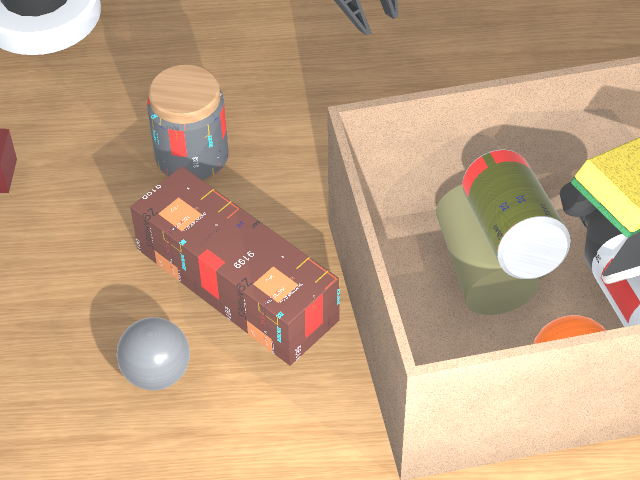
**Question:** what is distance of the ball at (153, 353) to the camera
No need to be exact.
**Answer:** 1.3 m

**Question:** From where this photo was taken, how far away is the jar at (188, 121)? No need to be exact.
**Answer:** 1.4 m

**Question:** I want to know how far the cap at (575, 202) is from the ball at (153, 353). No need to be exact.
**Answer:** 0.4 m

**Question:** Depth estimate for the cap at (575, 202), please. No need to be exact.
**Answer:** 1.4 m

**Question:** So is the surface at (630, 250) further from the camera than 1.8 m, would you say? (yes/no)
**Answer:** No

**Question:** From this vantage point, how far off is the box at (237, 264)? No need to be exact.
**Answer:** 1.3 m

